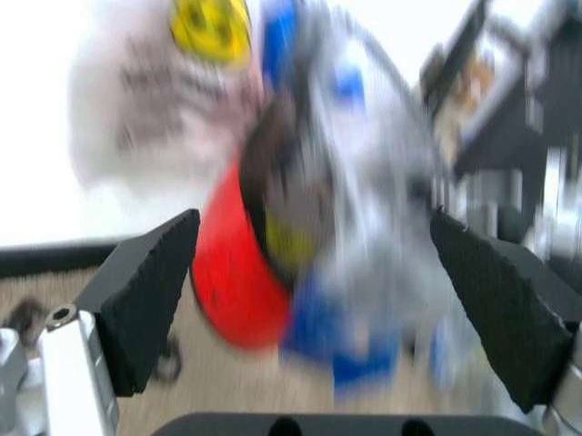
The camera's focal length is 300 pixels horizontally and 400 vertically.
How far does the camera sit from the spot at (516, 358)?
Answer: The depth is 8.2 cm.
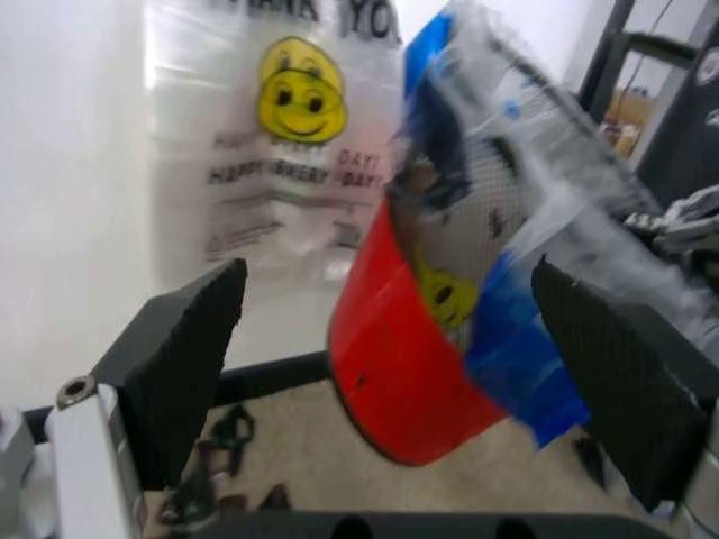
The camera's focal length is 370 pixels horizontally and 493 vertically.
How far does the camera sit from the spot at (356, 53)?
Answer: The depth is 39.8 cm.
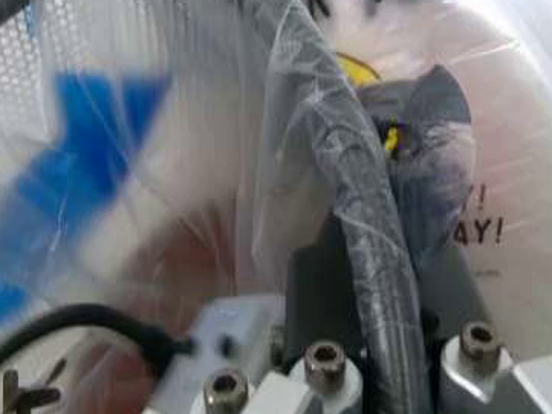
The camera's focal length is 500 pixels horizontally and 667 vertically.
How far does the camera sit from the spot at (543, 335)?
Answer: The depth is 32.2 cm.
